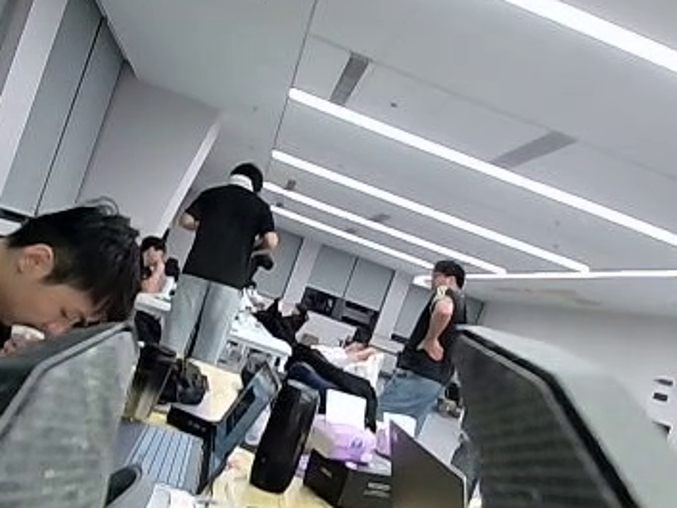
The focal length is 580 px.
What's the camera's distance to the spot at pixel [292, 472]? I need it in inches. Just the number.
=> 43
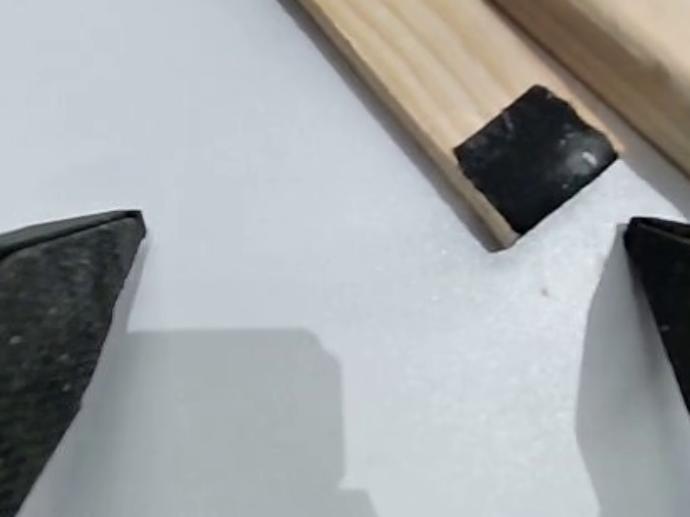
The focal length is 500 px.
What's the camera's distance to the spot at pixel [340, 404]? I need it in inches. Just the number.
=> 4
